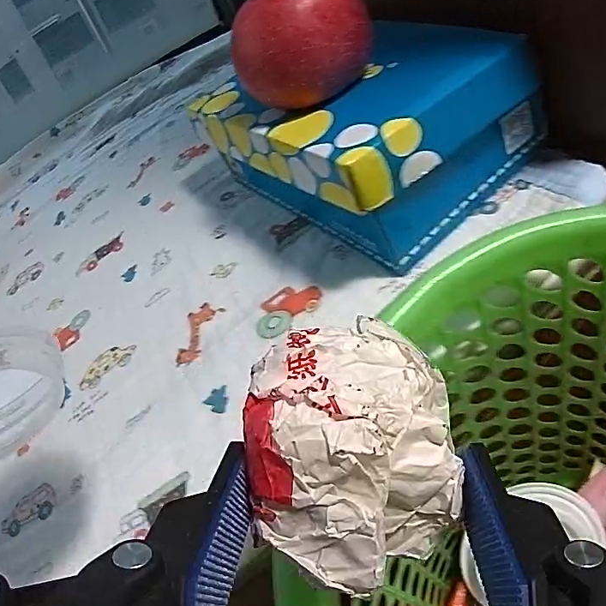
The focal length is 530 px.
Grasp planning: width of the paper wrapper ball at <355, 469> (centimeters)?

Maybe 4.2 centimeters.

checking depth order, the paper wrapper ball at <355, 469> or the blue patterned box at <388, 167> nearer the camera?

Should be the paper wrapper ball.

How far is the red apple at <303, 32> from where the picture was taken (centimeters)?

About 25.5 centimeters.

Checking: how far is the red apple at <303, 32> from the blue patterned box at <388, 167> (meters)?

Close to 0.093 meters.

